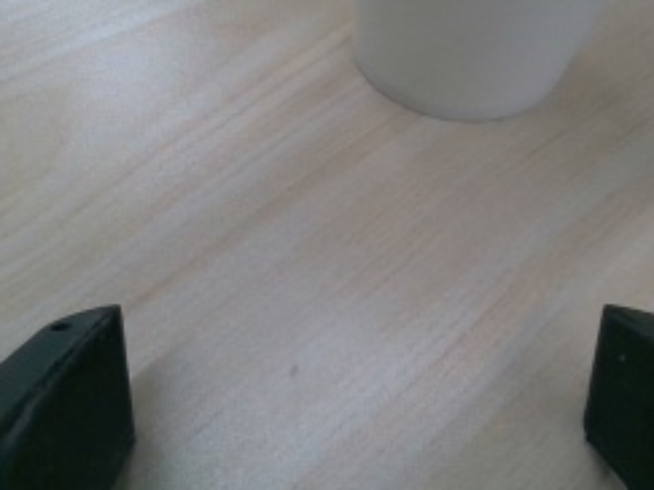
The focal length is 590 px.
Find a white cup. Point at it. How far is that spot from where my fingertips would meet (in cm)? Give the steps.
Where the fingertips would meet: pixel (351, 340), depth ≈ 11.4 cm
White cup: pixel (466, 41), depth ≈ 12.5 cm
Forward = object depth - fingertip depth = 12.5 - 11.4 = 1.1 cm
Right of the fingertips ≈ 2.6 cm
Down from the fingertips ≈ -6.3 cm
Distance = sqrt(forward^2 + right^2 + down^2) = sqrt(1.1^2 + 2.6^2 + (-6.3)^2) = 6.9 cm
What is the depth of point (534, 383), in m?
0.108
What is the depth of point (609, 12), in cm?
16.4
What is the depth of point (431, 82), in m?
0.138
